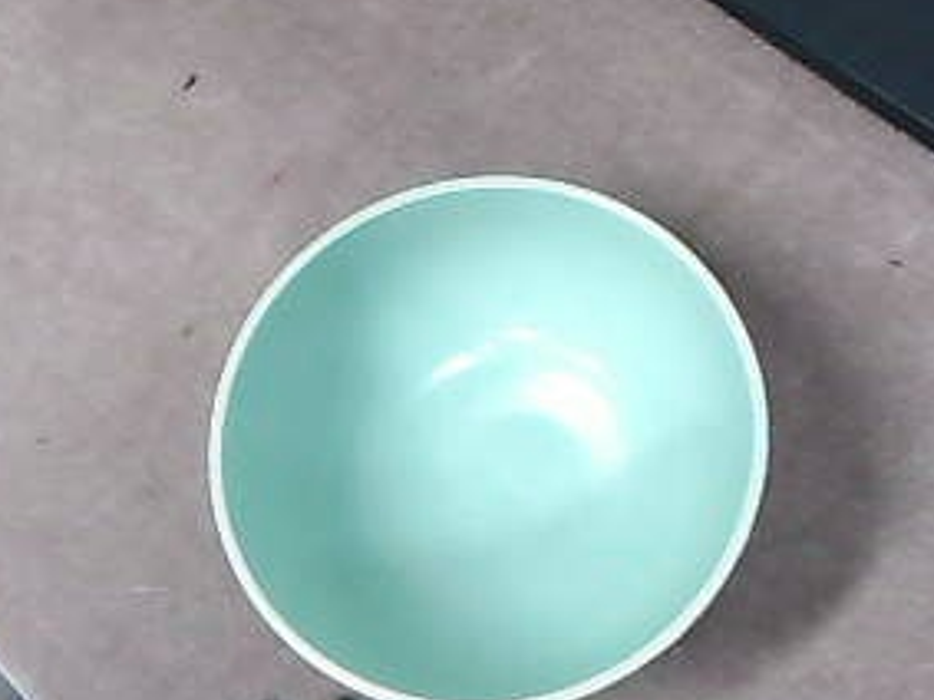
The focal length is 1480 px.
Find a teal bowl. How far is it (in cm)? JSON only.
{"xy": [490, 430], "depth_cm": 37.3}
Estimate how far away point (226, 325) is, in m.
0.406
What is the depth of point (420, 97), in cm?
40.9
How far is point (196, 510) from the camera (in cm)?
39.2
